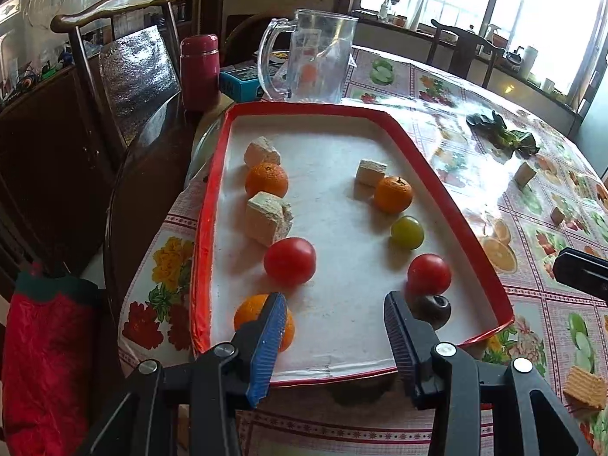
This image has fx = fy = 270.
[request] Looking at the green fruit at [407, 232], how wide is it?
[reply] About 30 mm.
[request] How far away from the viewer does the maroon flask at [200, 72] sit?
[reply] About 345 mm.
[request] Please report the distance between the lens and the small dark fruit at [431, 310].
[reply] The small dark fruit at [431, 310] sits about 158 mm away.
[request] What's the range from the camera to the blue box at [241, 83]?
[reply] Its depth is about 337 mm.
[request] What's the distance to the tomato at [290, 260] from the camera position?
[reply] Somewhere near 164 mm.
